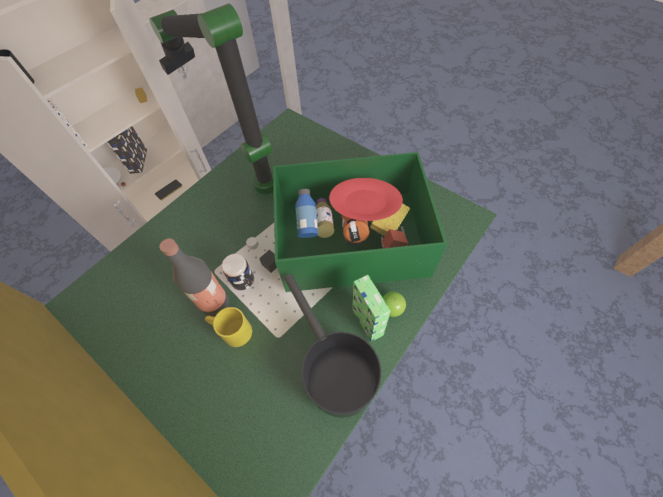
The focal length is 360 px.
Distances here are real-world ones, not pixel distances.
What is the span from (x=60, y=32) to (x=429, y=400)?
214.3cm

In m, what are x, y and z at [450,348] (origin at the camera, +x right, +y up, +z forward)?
(0.591, -0.496, 1.777)

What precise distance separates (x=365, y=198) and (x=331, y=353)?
1.339 feet

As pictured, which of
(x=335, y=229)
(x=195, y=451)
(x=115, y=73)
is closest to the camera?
(x=195, y=451)

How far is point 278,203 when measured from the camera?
96.4 cm

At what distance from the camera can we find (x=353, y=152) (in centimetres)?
122.5

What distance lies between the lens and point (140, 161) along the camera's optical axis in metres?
1.740

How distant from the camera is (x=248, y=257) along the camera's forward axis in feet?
3.363

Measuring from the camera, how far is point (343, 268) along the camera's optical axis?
881 mm

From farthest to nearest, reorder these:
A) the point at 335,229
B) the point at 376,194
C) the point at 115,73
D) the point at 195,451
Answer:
1. the point at 115,73
2. the point at 335,229
3. the point at 376,194
4. the point at 195,451

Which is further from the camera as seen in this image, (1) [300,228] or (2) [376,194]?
(2) [376,194]

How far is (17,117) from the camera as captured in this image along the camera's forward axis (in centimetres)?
108.9

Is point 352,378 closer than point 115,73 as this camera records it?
Yes

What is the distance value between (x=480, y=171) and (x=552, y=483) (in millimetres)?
1723

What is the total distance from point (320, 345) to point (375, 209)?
0.367 metres

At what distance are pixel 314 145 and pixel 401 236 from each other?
531 mm

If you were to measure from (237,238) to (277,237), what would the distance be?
25.6 centimetres

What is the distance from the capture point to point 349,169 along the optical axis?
1004 millimetres

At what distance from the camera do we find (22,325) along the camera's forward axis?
2.356 feet

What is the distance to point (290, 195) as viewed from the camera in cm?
107.3

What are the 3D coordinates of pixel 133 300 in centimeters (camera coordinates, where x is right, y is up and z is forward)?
(-53.6, -14.0, 96.9)

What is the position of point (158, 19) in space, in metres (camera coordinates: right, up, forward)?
(-0.460, 0.611, 0.952)
